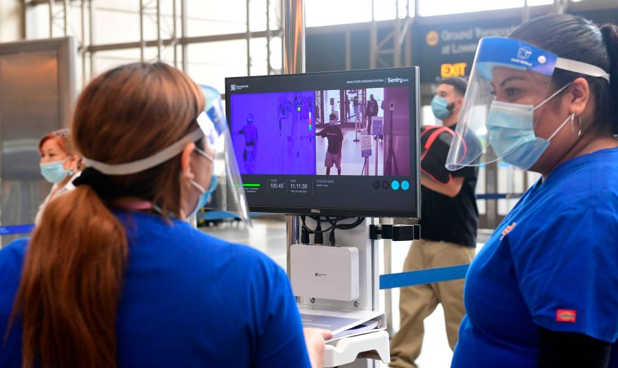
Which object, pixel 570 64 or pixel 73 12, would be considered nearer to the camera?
pixel 570 64

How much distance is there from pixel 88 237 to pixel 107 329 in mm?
141

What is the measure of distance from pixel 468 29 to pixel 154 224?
8081 millimetres

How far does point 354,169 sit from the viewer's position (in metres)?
2.14

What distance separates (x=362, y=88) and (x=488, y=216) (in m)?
8.29

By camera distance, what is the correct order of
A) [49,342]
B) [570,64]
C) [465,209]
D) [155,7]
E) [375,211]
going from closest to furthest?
[49,342] → [570,64] → [375,211] → [465,209] → [155,7]

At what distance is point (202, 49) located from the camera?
12172 millimetres

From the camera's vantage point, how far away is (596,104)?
1497mm

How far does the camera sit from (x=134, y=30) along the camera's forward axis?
13117 mm

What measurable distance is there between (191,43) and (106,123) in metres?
11.2

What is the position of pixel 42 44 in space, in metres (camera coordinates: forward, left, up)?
(5.39, 2.00, 1.04)

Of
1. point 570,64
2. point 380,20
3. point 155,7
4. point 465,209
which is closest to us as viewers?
point 570,64

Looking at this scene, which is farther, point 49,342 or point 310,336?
point 310,336

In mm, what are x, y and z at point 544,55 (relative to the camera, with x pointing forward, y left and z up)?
(1496, -492, 269)

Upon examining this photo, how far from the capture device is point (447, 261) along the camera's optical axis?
392cm

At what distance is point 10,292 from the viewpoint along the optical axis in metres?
1.14

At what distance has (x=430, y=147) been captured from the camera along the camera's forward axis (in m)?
3.84

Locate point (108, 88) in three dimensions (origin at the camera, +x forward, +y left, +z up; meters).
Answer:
(1.15, 0.32, 0.15)

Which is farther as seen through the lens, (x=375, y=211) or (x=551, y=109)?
(x=375, y=211)

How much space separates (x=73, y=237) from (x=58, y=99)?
4662 millimetres

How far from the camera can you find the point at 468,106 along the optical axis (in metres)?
1.73

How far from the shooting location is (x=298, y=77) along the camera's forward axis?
2205 millimetres

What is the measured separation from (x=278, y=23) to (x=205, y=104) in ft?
34.8
